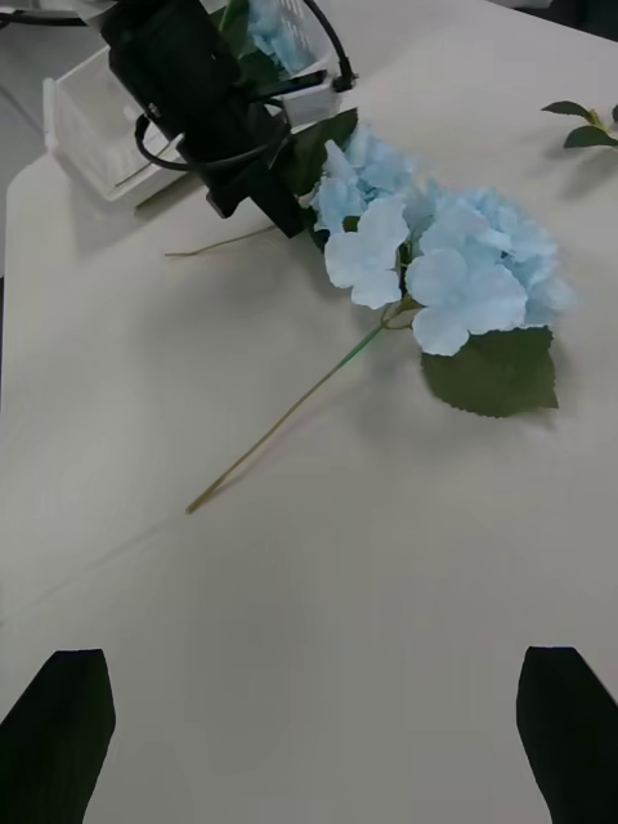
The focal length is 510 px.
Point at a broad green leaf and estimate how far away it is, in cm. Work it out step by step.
Location: (520, 370)
Endpoints: (427, 382), (554, 368)
Span in the image = √((554 − 427)² + (382 − 368)²) = 128 px
Actual span ≈ 8.2 cm
Depth = focal length × actual span ÷ span in the image = 510 × 8.2 ÷ 128 = 32.7 cm
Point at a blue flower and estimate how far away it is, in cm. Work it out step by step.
Location: (367, 262)
Endpoints: (359, 304), (371, 204)
Span in the image = √((371 − 359)² + (304 − 204)²) = 101 px
Actual span ≈ 6.0 cm
Depth = focal length × actual span ÷ span in the image = 510 × 6.0 ÷ 101 = 30.3 cm
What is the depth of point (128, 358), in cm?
51.4
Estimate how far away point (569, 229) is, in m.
0.38
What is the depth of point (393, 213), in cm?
29.8
